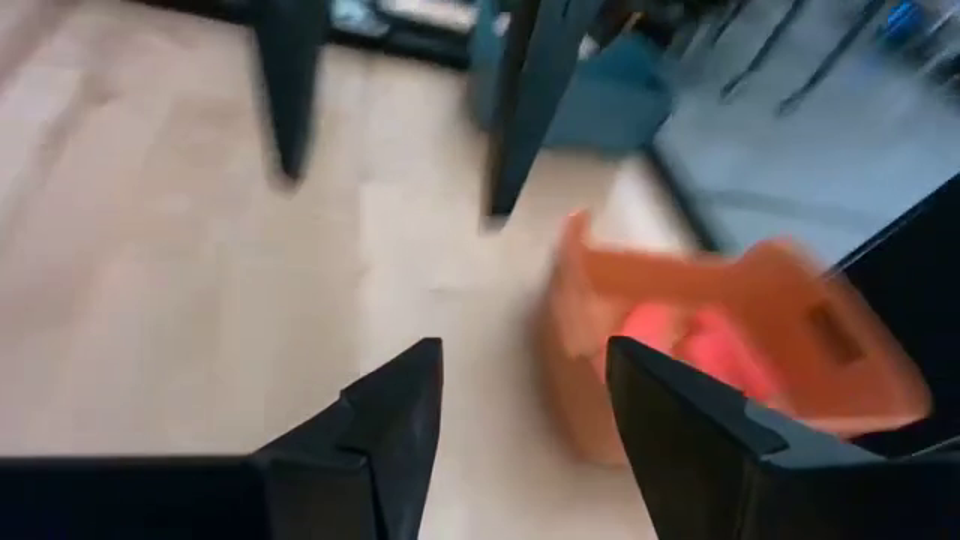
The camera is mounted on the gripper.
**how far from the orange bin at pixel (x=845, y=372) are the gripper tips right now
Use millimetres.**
About 299 millimetres.

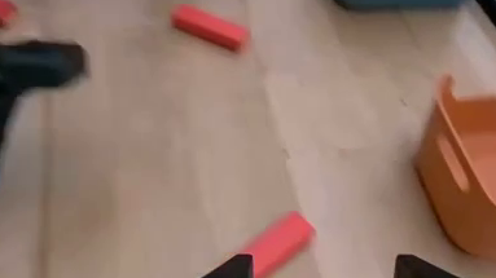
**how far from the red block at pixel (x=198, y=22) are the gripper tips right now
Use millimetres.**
About 371 millimetres.

